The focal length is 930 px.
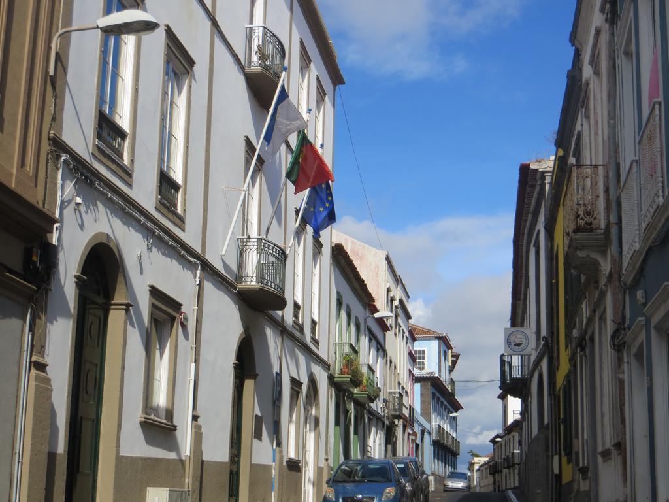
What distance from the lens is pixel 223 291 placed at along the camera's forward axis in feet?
57.5

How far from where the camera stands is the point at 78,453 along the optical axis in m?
11.9

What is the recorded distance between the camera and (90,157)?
11.8 meters

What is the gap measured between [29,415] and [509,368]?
32718 mm

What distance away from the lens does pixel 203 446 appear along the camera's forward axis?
16156 millimetres

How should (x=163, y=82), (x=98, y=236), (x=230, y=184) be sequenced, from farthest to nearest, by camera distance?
(x=230, y=184)
(x=163, y=82)
(x=98, y=236)

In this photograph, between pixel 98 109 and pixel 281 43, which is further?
pixel 281 43

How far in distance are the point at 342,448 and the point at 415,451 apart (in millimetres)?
30273

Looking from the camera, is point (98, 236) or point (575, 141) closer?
point (98, 236)

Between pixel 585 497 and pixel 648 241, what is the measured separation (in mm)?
8844

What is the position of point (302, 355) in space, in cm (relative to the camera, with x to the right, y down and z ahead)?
(-83, 270, 2397)

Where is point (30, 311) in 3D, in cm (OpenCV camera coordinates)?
(-332, 66, 1016)

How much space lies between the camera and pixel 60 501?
10.6 meters

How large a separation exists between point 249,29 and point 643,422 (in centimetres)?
1160

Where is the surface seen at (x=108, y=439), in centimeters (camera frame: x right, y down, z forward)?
(-303, 252, 1243)

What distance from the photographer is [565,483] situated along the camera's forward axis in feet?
75.8

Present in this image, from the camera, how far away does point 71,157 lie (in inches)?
437

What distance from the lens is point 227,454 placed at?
1753 cm

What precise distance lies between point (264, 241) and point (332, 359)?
10975 mm

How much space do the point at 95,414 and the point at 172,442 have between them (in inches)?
98.0

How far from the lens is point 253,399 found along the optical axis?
19.4 metres

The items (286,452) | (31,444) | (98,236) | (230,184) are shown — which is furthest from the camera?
(286,452)
